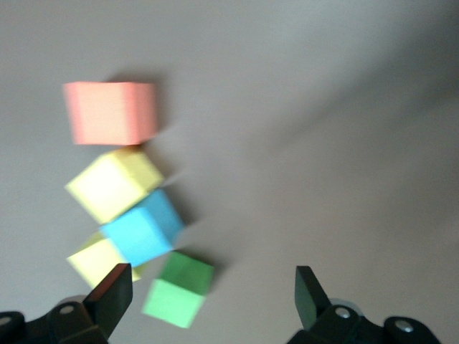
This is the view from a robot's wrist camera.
What's the pink block at <109, 112>'s width? Give it in cm. Approximately 6.1 cm
What would the pink block at <109, 112> measure tip to tip? Give it in cm. Approximately 11.0 cm
Work out how far the pink block at <109, 112> is from the yellow cube at <122, 177>. Give it in cm. Approximately 6.8 cm
